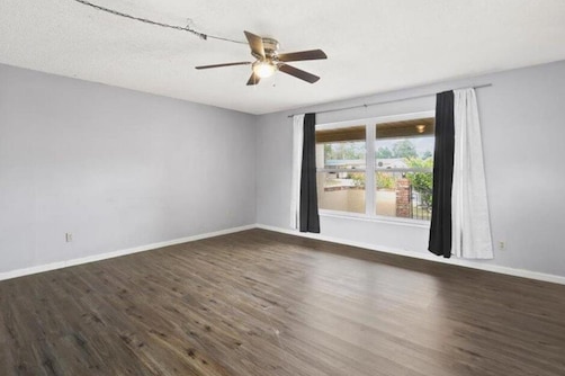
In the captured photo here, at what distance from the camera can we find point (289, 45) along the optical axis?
9.50ft

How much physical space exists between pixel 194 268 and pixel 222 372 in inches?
83.8

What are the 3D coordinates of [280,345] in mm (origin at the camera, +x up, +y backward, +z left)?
(-1150, -2297, 14)

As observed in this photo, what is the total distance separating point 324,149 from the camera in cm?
565

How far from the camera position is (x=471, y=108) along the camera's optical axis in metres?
3.89

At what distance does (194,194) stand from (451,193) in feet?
13.4

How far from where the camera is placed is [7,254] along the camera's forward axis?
3567 millimetres

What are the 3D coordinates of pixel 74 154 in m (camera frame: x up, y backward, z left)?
(0.46, -4.06, 2.81)

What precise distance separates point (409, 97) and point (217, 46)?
2.91 meters

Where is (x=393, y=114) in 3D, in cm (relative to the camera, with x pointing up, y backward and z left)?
(114, -462, -169)

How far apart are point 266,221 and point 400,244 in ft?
9.20

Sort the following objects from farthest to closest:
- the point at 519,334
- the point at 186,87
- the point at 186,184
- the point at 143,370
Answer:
1. the point at 186,184
2. the point at 186,87
3. the point at 519,334
4. the point at 143,370

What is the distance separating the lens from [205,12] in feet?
7.55

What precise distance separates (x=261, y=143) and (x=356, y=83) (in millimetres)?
2769

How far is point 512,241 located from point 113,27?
15.9 ft

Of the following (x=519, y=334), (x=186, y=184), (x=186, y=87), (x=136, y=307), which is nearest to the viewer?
(x=519, y=334)

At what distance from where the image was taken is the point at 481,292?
3255 millimetres

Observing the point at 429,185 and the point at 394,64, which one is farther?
the point at 429,185

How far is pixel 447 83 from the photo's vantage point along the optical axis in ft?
13.5

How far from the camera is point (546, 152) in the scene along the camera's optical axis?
3.50 metres

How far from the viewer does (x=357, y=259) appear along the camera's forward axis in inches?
173

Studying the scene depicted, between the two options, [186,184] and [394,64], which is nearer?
[394,64]
